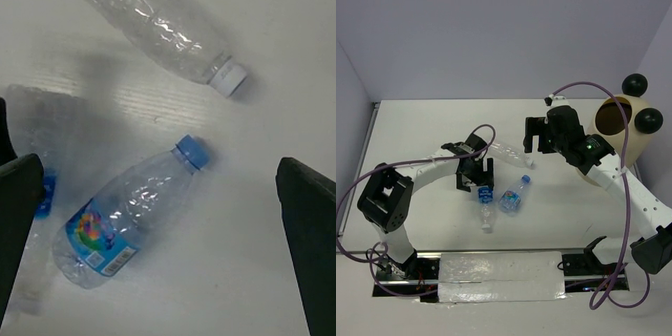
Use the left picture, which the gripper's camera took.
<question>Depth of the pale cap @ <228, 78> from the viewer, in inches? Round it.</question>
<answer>Approximately 14 in</answer>
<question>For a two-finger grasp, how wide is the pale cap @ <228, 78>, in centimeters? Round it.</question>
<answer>Approximately 3 cm</answer>
